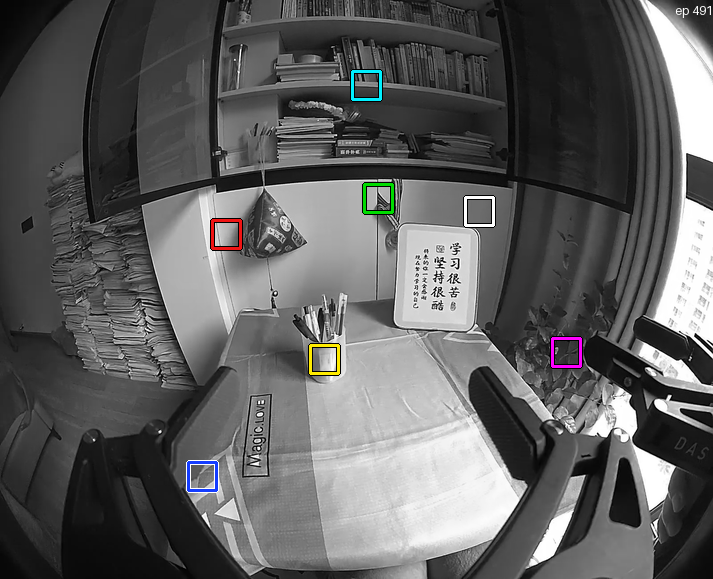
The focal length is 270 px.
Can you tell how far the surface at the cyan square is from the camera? 0.685 m
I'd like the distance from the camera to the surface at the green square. 0.825 m
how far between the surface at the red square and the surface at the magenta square 1.116 m
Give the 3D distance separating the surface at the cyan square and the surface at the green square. 0.388 m
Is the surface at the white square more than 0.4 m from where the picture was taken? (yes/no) yes
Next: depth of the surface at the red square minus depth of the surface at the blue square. 0.533 m
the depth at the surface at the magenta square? 0.615 m
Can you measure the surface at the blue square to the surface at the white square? 1.053 m
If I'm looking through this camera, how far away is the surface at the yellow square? 0.447 m
